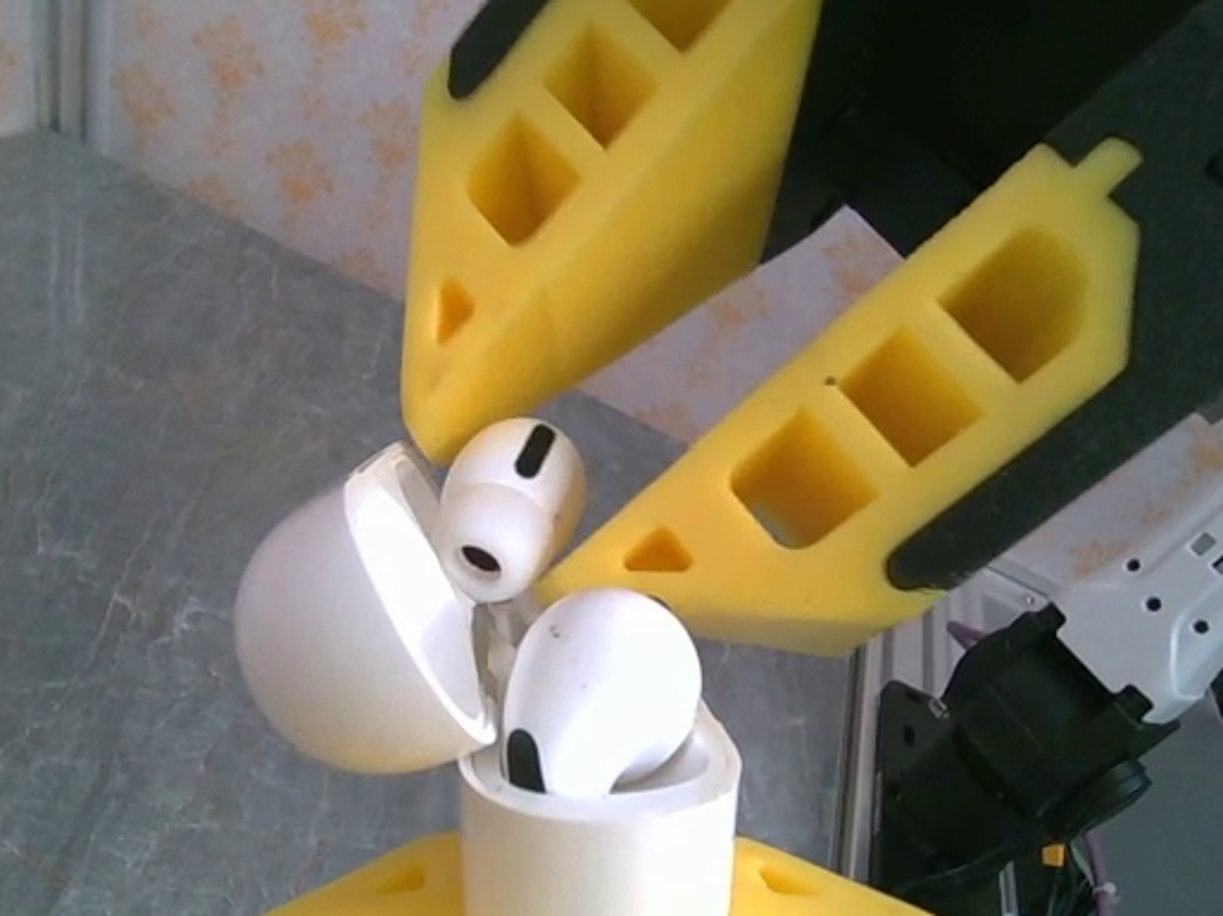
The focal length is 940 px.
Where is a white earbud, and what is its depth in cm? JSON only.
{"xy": [605, 684], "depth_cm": 6.7}
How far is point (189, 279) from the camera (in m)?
0.636
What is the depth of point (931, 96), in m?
0.119
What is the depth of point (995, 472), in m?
0.079
